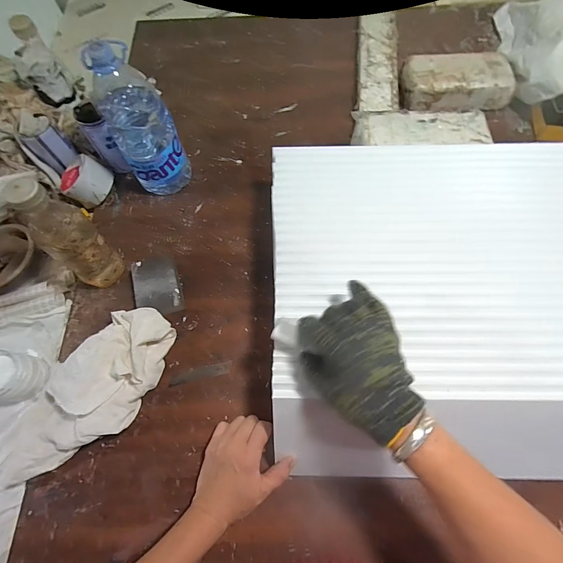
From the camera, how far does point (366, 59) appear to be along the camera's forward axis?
74.3 centimetres

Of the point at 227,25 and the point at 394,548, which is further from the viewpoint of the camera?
the point at 227,25

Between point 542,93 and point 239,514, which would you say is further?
point 542,93

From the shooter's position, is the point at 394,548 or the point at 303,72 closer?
the point at 394,548

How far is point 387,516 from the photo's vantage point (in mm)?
427

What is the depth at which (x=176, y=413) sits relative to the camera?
496mm

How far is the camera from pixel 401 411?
30.2cm

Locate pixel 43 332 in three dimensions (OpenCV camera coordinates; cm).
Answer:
(-42.7, 9.2, 58.3)

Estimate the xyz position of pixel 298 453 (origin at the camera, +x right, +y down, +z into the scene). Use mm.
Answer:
(23, 224, 423)

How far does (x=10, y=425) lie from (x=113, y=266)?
303 mm

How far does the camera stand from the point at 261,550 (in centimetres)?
42.3

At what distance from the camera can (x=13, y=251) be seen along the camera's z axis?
2.088 feet

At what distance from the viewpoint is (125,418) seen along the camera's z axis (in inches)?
18.18

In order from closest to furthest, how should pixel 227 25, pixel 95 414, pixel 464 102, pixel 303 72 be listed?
pixel 95 414 → pixel 464 102 → pixel 303 72 → pixel 227 25

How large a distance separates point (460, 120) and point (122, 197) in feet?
2.156

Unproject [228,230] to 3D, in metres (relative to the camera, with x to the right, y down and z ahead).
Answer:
(-0.100, -0.097, 0.620)

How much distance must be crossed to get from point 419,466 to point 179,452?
33.7 cm

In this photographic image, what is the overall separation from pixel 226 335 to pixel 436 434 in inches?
13.22

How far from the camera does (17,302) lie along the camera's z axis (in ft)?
1.904

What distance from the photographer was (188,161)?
0.674 meters

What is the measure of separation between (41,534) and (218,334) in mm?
353

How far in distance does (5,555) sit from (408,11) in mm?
1392

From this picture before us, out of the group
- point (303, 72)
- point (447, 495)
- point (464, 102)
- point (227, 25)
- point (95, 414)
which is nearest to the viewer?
point (447, 495)
